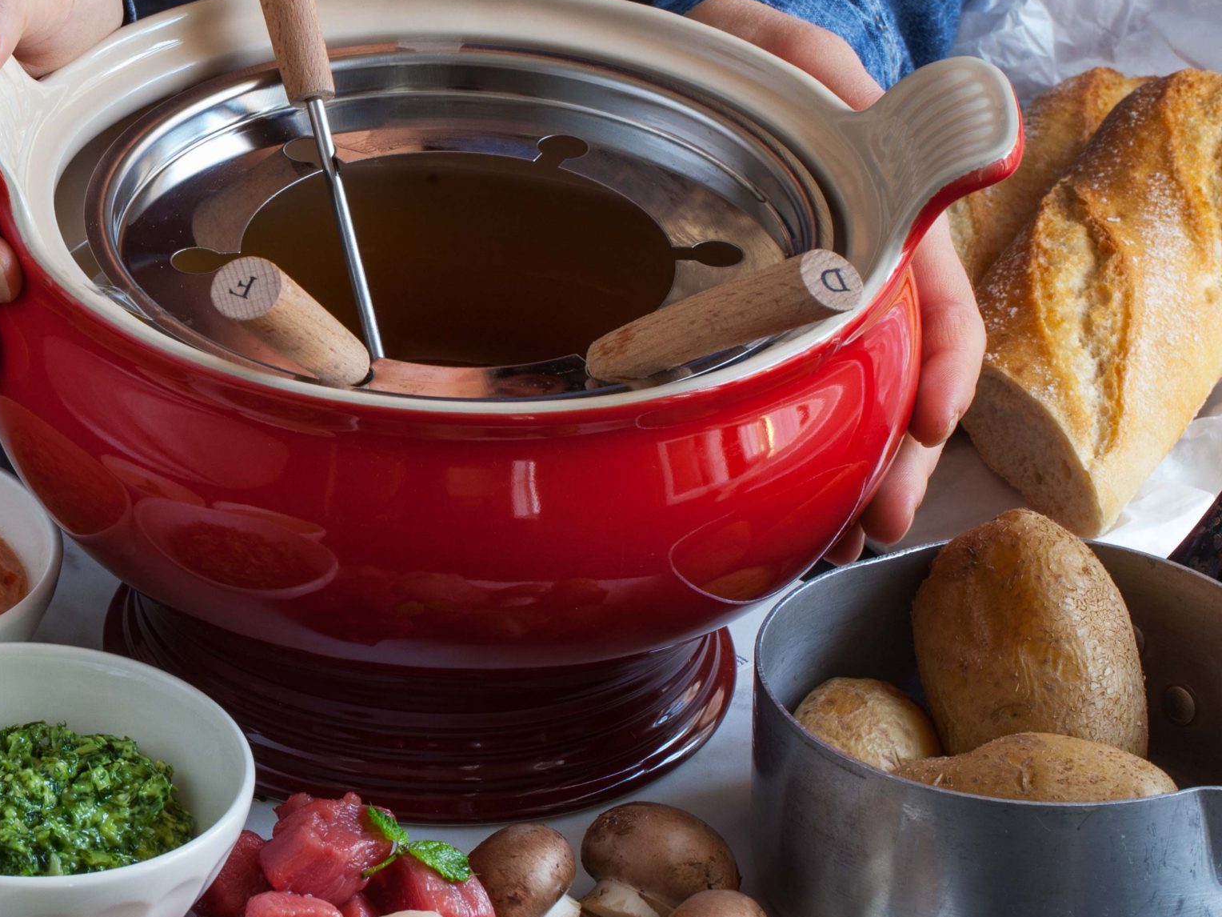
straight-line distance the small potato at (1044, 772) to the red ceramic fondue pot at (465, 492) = 14cm
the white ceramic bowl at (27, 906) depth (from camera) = 53cm
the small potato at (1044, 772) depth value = 56cm
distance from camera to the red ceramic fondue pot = 54cm
